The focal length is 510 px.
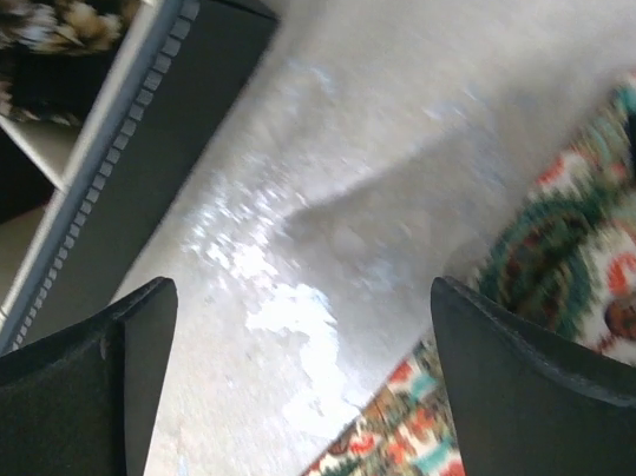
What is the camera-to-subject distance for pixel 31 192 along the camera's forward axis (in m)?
0.164

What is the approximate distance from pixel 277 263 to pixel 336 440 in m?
0.066

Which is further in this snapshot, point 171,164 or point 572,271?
point 171,164

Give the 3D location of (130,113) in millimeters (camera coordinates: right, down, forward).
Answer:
(-48, -32, 129)

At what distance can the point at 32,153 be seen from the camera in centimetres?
14.1

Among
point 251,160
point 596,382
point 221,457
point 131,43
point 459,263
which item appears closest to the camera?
point 596,382

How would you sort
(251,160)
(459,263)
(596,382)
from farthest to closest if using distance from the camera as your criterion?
1. (251,160)
2. (459,263)
3. (596,382)

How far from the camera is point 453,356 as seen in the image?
130mm

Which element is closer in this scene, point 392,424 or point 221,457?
point 392,424

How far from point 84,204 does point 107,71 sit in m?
0.043

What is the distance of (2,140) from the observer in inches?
5.87

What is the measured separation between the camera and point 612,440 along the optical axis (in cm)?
6.3

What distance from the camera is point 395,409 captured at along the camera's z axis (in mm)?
168

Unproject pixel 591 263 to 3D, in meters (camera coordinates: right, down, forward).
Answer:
(0.067, 0.006, 0.126)

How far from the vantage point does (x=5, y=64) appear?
0.140 metres

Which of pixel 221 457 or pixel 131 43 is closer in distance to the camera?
pixel 131 43

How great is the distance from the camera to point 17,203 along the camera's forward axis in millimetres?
162

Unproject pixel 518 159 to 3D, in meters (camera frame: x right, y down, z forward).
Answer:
(0.053, -0.021, 0.137)

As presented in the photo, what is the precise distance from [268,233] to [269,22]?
0.218 ft

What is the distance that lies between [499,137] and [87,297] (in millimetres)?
151

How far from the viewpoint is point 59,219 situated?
0.473 feet

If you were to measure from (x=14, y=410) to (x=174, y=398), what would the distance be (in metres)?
0.149

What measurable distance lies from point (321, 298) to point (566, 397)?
103 mm
